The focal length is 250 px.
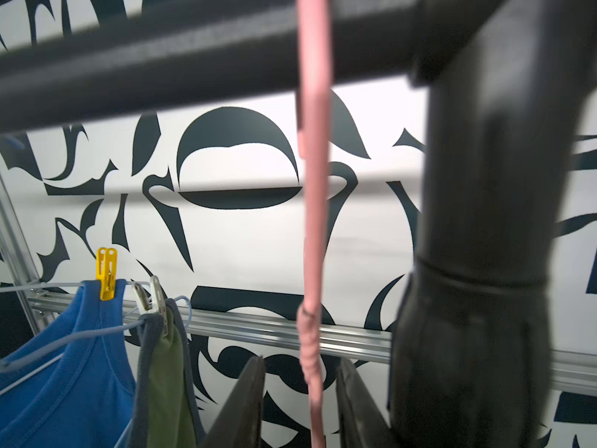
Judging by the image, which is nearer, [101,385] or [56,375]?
[56,375]

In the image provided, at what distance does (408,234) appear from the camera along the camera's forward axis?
31.8cm

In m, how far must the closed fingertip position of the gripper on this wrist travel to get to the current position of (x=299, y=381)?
0.416

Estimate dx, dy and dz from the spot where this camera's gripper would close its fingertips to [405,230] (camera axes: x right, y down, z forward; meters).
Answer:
(0.134, -0.043, 0.223)

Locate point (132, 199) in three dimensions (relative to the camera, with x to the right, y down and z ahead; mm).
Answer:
(-294, -40, 457)

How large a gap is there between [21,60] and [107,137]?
0.459m

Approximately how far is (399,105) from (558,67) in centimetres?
27.5

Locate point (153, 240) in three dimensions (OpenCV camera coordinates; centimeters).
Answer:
(-26.4, 2.9, 46.9)

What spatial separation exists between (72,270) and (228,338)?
405 mm

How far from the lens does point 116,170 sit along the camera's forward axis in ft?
1.471

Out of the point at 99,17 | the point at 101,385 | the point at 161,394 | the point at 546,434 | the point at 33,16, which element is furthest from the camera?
the point at 33,16

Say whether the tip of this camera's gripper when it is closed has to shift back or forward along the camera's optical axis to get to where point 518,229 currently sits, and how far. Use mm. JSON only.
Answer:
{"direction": "back", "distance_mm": 55}

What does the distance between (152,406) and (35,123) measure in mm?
221

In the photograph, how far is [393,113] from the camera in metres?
0.283

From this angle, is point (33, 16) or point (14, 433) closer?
point (14, 433)

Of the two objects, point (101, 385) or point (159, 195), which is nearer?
point (101, 385)

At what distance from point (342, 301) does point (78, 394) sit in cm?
32.7

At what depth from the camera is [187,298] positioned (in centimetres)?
48.5

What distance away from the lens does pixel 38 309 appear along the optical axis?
625 millimetres

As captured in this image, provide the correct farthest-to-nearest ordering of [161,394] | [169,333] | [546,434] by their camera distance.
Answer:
[546,434], [169,333], [161,394]

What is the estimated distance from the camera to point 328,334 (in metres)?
0.392

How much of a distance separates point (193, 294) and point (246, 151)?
27.8 cm

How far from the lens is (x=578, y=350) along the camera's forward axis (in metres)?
0.285

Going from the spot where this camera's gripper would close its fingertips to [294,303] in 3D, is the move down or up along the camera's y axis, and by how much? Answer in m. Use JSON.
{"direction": "down", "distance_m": 0.071}

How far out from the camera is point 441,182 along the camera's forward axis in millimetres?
43

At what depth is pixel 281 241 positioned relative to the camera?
1.263ft

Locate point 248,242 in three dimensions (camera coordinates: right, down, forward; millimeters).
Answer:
(-80, 28, 405)
